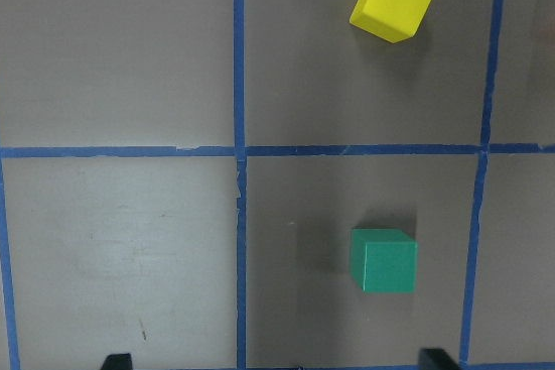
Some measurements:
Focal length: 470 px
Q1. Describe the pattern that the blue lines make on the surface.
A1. The blue lines cross each other to form a grid of rectangles.

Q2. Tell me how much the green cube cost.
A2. Can't tell from the photo.

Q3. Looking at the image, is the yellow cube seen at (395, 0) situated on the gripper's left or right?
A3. Right.

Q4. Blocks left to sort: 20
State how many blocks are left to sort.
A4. 20 blocks

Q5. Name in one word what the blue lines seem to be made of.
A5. Tape

